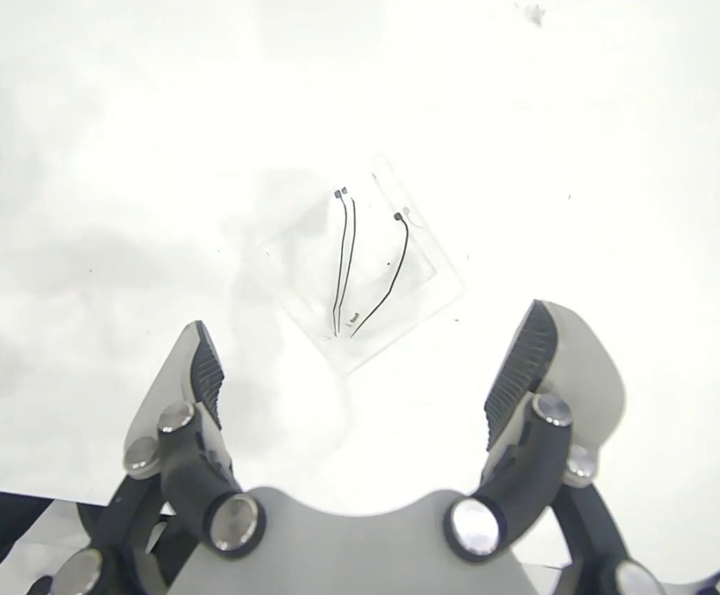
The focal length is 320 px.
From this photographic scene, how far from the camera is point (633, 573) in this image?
0.06 m

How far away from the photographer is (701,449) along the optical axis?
300 mm

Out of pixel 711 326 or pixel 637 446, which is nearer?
pixel 711 326

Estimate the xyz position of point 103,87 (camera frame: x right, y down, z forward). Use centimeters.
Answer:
(-13.9, -11.3, 17.0)

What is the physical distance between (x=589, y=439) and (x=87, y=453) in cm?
31.6

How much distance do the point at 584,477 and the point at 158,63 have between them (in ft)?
0.82

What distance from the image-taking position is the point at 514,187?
209mm

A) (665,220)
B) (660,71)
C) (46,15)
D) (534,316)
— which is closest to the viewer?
(534,316)

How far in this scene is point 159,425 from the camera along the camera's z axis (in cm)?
7.7

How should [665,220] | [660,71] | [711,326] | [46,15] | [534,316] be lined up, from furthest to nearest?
[711,326], [665,220], [660,71], [46,15], [534,316]

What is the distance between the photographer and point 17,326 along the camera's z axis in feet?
0.66

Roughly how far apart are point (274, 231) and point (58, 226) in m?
0.13

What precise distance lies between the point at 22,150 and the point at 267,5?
15.7 cm

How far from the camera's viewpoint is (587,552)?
64 millimetres

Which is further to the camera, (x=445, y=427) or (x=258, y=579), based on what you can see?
(x=445, y=427)

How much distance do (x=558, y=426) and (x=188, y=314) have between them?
21.4 cm

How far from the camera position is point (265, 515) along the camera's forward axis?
57mm

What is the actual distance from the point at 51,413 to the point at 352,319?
0.23m

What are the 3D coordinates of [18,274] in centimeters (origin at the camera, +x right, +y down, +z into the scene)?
(-21.1, -1.4, 19.2)

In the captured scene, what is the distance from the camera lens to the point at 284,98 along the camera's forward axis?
0.18m

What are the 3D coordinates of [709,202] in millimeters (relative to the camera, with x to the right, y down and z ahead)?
(248, -67, 227)

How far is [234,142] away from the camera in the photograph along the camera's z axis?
0.18m

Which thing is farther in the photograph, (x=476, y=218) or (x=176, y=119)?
(x=476, y=218)
